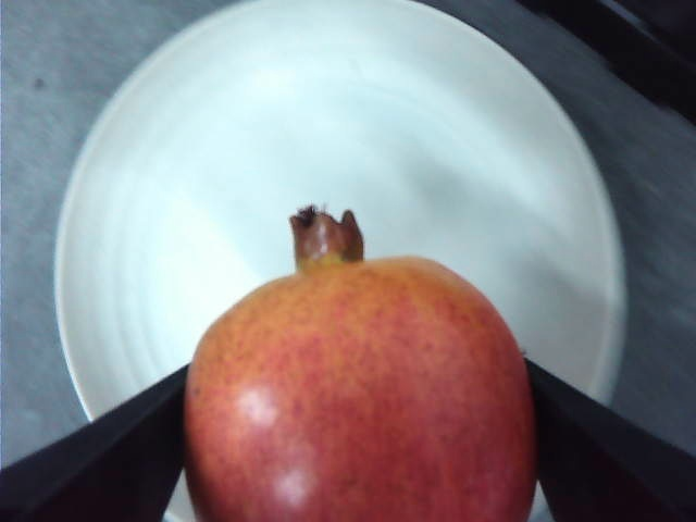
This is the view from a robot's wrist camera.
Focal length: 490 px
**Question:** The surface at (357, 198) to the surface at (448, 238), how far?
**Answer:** 3.9cm

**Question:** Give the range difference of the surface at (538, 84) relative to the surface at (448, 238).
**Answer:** -2.7cm

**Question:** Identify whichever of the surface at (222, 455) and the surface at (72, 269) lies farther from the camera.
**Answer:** The surface at (72, 269)

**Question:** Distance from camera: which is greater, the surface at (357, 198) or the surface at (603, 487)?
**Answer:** The surface at (357, 198)

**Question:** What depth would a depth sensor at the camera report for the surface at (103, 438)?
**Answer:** 8.6cm

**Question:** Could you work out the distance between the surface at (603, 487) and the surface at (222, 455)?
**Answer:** 6.6cm

